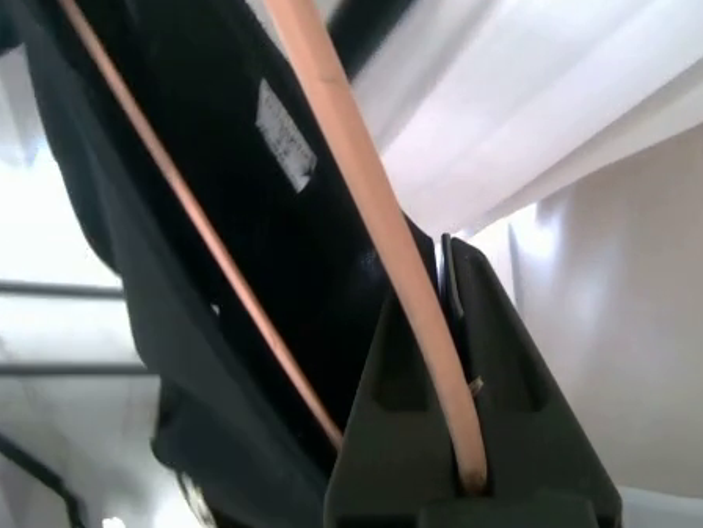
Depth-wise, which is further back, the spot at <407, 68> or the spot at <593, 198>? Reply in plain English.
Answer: The farther one is the spot at <593, 198>.
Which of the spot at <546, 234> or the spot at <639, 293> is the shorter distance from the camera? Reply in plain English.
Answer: That would be the spot at <639, 293>.
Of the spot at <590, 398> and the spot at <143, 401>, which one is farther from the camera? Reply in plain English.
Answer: I'd go with the spot at <590, 398>.
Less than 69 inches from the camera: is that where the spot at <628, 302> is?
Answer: Yes
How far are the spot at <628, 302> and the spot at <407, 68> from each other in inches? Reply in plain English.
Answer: Best guess: 33.1 inches.
